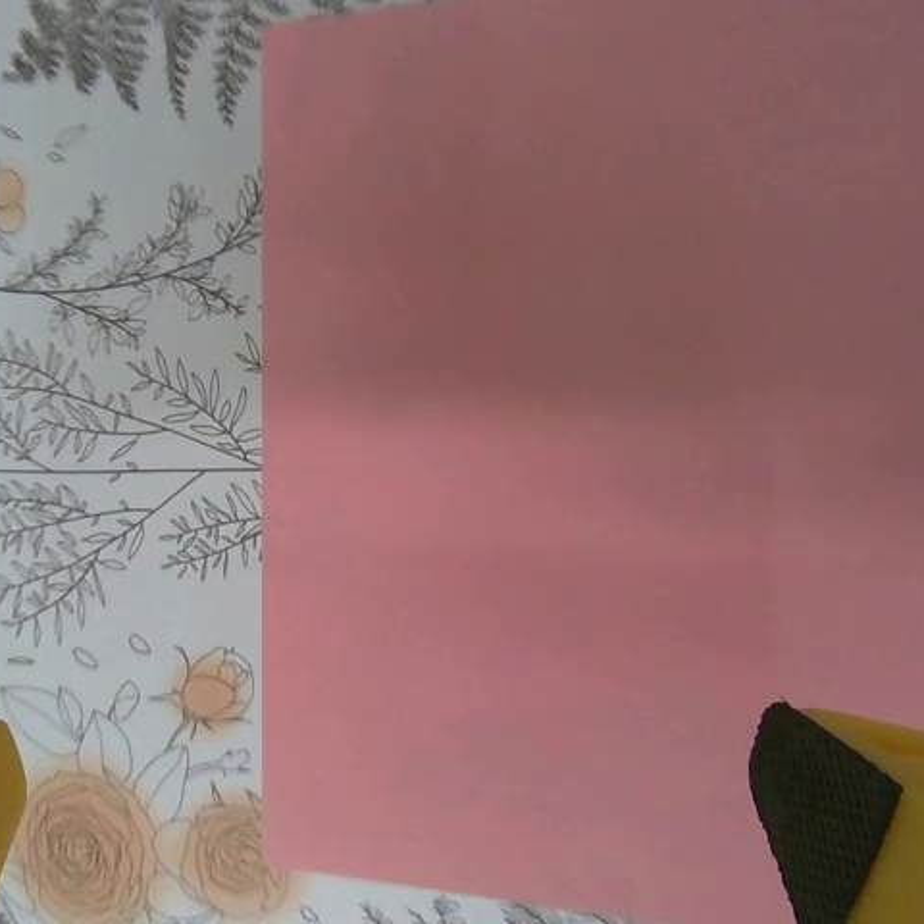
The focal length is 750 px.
Input: Is the pink paper seen at 632,270 found on the right side of the jaws from the camera's view?
Output: yes
Input: What depth would a depth sensor at the camera report for the pink paper seen at 632,270? No need to be exact.
Output: Estimated at 6 inches.
